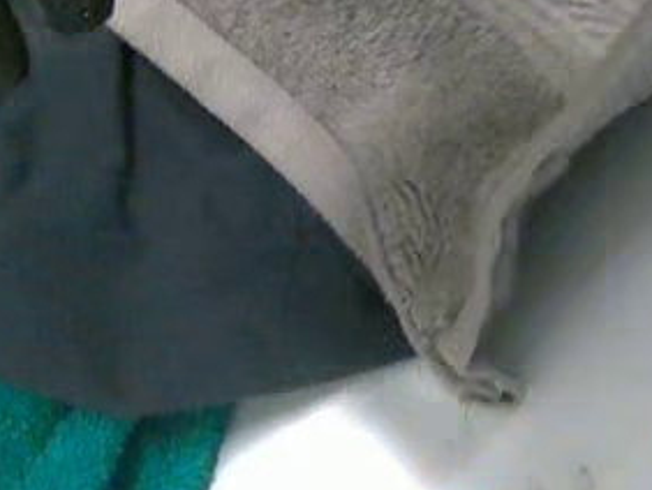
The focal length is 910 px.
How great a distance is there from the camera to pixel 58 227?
0.801 ft

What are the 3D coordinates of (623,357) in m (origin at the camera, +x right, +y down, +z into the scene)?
(0.053, 0.020, 0.162)

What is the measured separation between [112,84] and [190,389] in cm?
8.9

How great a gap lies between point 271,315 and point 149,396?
1.58 inches

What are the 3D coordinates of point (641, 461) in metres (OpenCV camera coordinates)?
(0.051, 0.035, 0.149)

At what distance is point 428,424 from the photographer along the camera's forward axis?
0.193m

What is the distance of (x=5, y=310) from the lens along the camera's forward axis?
0.787 ft

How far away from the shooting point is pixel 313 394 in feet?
0.758

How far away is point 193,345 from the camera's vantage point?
9.31 inches

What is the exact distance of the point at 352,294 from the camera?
22.6 centimetres

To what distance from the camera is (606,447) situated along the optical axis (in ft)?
0.510

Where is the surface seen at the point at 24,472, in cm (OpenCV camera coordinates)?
(-8.1, 6.2, 24.5)

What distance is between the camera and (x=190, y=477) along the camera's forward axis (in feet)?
0.789

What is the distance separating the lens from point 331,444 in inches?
8.41

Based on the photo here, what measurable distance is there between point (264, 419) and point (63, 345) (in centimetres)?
5.7

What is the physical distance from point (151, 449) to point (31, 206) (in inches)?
2.90

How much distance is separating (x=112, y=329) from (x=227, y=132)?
0.206ft

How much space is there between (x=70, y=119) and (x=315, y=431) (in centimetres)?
11.0
